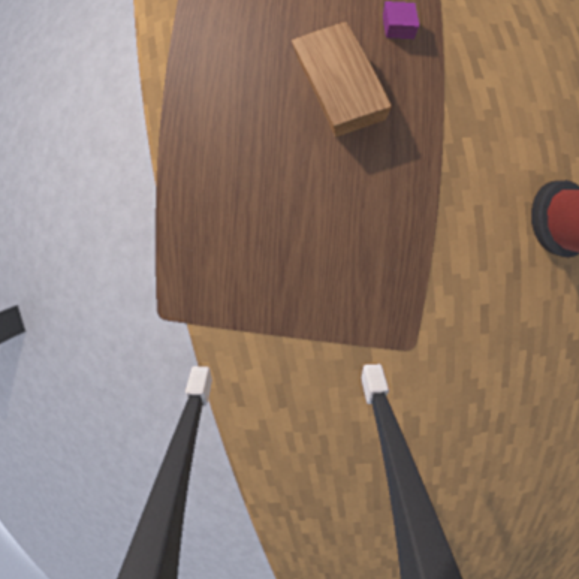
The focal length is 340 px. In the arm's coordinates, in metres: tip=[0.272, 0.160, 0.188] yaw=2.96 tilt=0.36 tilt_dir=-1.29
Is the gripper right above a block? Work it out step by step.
Block: pixel (341, 78)
Going straight down, the gripper lands at: (323, 270)
Error right in the picture ≈ 0.022 m
Error up in the picture ≈ 0.195 m
Picture right, in the arm's axes = (cos(yaw), sin(yaw)) = (cos(2.96), sin(2.96)) = (-0.984, 0.181)
Picture up, in the arm's axes = (-sin(yaw), cos(yaw)) = (-0.181, -0.984)
Move = error right × picture right + error up × picture up = 0.022 × (-0.984, 0.181) + 0.195 × (-0.181, -0.984) = (-0.057, -0.188) m
Goal = tip + move = (0.272, 0.160) + (-0.057, -0.188) = (0.215, -0.028) m
Distance to move = √((-0.057)² + (-0.188)²) = 0.196 m
Lined up (within 0.02 m)? 0.196 ≥ 0.02, so no
